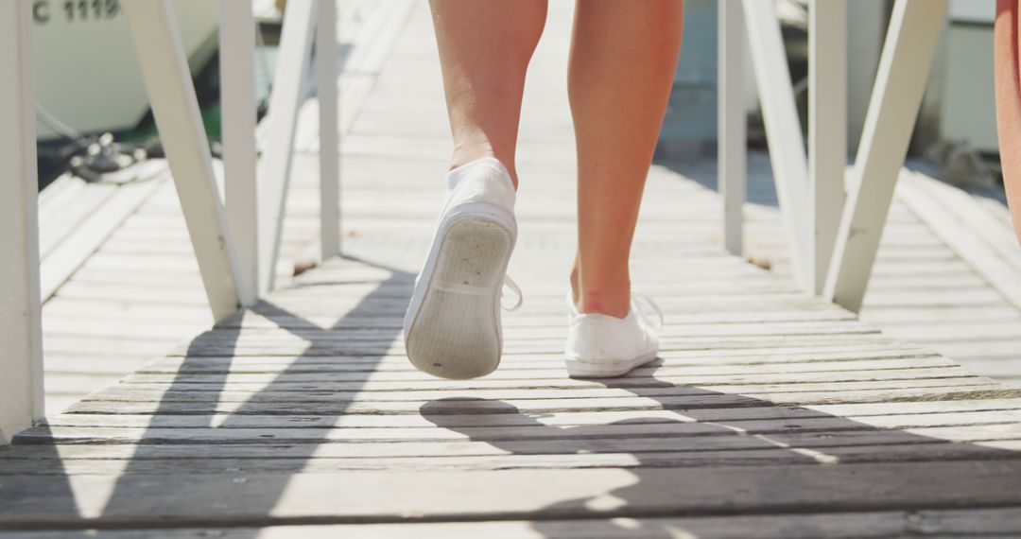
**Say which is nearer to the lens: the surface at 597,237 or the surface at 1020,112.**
The surface at 1020,112 is in front.

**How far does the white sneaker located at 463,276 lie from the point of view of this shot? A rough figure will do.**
The depth is 154 centimeters.

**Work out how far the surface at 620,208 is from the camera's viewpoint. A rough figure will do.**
Depth: 171 centimeters.

